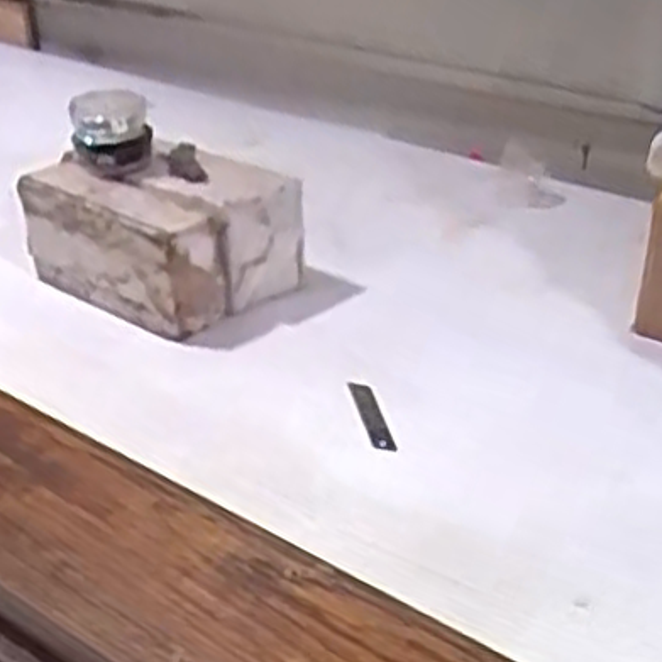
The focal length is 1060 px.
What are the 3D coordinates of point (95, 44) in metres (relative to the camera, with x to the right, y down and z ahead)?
(-0.376, -0.457, 1.818)

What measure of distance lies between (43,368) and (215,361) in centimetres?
17.5

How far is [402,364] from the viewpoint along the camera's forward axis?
3.019 ft

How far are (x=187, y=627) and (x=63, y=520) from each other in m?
0.101

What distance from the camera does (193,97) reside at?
1.607 metres

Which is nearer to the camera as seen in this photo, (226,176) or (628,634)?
(628,634)

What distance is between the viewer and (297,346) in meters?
0.945

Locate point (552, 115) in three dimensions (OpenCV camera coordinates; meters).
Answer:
(0.269, -0.259, 1.298)

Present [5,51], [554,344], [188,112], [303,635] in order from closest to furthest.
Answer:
[303,635] < [554,344] < [188,112] < [5,51]

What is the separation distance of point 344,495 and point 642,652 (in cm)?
24.5

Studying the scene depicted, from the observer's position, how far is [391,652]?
0.429 metres

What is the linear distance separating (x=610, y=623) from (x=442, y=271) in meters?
0.493

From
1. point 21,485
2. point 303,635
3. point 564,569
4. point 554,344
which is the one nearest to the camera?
point 303,635

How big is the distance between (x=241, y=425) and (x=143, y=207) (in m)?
0.231

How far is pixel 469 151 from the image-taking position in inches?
56.72

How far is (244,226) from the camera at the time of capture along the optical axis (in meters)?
0.959

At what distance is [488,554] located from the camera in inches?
27.35

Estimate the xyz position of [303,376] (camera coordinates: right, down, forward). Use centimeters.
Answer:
(-2.2, 3.9, 90.2)

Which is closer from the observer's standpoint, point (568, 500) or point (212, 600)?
point (212, 600)

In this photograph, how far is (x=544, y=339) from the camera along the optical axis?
3.155 ft

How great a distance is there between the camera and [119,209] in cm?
95.5

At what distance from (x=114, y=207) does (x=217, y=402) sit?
20.7cm

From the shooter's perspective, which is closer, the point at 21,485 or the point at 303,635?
the point at 303,635
